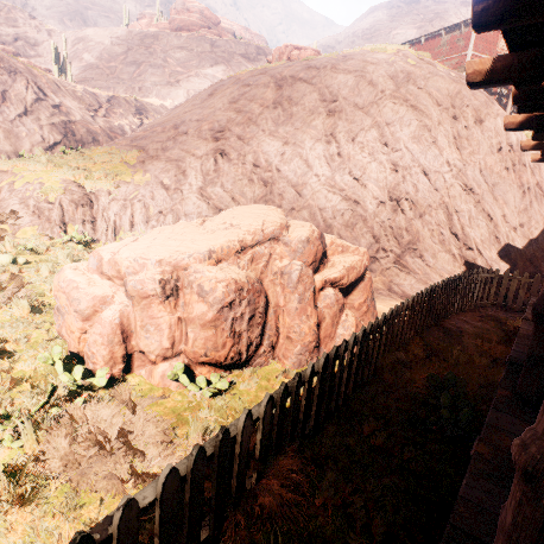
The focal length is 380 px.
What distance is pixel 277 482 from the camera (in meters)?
3.13

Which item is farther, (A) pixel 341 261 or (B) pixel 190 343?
(A) pixel 341 261

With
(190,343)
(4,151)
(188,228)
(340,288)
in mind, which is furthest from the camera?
(4,151)

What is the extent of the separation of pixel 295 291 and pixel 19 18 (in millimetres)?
75980

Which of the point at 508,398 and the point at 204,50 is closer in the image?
the point at 508,398

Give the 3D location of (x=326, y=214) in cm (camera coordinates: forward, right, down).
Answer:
(1190, 171, -181)

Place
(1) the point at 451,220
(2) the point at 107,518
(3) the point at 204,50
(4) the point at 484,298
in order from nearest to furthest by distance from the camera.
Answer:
(2) the point at 107,518
(4) the point at 484,298
(1) the point at 451,220
(3) the point at 204,50

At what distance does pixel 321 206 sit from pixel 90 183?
300 inches

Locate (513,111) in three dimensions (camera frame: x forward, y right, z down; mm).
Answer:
(31260, 20200, -13444)

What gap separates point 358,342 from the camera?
4.66m

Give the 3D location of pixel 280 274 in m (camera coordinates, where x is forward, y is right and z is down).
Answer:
(5.66, 0.14, 0.04)

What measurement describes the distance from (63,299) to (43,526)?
2.83 metres

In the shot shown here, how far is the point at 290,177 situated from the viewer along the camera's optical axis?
42.1 ft

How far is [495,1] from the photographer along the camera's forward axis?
1674 mm

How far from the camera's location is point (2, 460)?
3.38 metres

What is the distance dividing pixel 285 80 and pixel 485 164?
880 centimetres

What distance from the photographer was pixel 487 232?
11.7 metres

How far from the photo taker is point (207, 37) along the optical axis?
176ft

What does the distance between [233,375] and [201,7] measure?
2645 inches

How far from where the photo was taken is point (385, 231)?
1148 centimetres

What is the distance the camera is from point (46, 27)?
199 feet

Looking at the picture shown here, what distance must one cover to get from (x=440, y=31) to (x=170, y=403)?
3439 centimetres

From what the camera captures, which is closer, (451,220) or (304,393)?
(304,393)
